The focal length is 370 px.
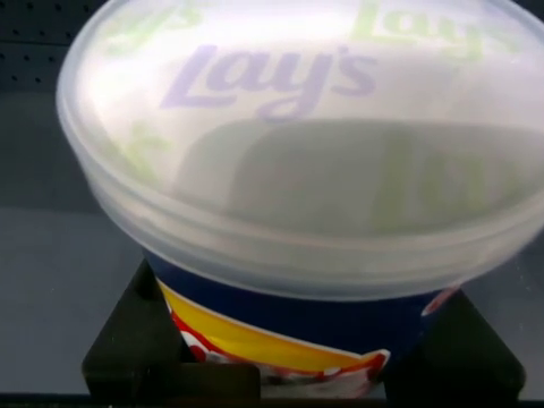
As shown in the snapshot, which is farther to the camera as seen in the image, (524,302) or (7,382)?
(524,302)

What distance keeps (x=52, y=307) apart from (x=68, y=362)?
1.61 inches

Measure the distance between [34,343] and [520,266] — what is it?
33.9 centimetres

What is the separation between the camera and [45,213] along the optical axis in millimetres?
288

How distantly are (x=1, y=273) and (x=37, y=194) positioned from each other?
7.5 centimetres

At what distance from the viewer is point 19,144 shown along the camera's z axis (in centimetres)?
33.8

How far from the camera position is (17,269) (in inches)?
10.01

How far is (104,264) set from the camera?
0.861 feet

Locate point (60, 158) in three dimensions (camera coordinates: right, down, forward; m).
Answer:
(-0.192, -0.042, 0.331)

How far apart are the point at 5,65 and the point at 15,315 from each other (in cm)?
28.1

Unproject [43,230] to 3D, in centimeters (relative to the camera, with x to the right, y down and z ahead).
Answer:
(-17.5, 2.1, 27.8)

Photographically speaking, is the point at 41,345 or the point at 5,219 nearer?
the point at 41,345

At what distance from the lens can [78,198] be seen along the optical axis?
30.1 cm

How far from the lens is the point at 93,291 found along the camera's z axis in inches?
9.74

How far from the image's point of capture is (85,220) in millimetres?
287

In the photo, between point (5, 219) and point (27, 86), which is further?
point (27, 86)

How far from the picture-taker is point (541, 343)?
0.249 m
